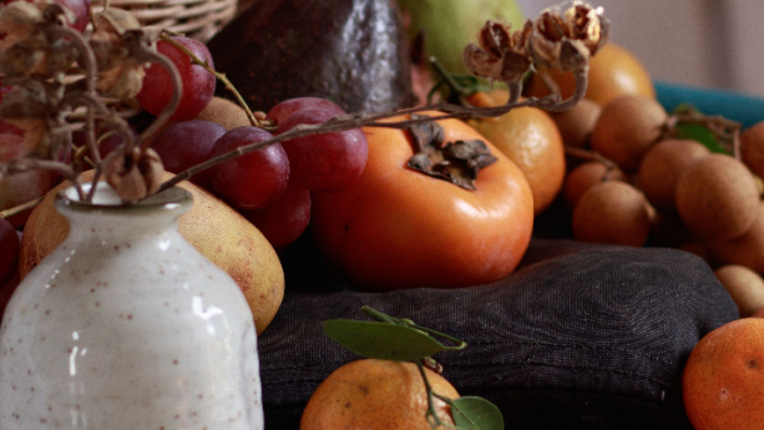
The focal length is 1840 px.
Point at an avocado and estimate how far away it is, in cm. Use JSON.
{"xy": [318, 43], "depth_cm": 67.6}
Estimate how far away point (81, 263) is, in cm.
46.5
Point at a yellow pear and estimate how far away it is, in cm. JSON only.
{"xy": [197, 231], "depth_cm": 52.3}
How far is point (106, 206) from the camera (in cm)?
46.5
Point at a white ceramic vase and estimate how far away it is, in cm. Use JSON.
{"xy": [127, 385], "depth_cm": 46.1}
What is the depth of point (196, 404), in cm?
46.8
